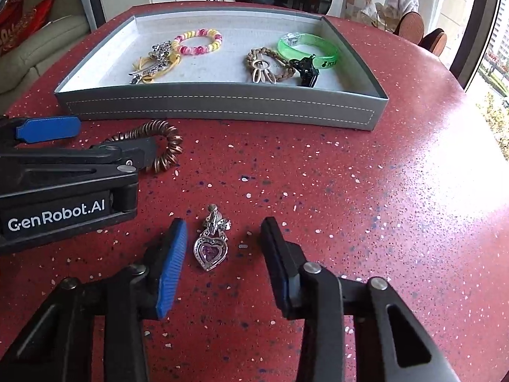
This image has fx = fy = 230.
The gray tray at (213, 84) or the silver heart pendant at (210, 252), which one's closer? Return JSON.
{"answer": "silver heart pendant"}

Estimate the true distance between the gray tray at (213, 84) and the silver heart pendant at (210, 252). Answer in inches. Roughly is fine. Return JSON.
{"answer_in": 4}

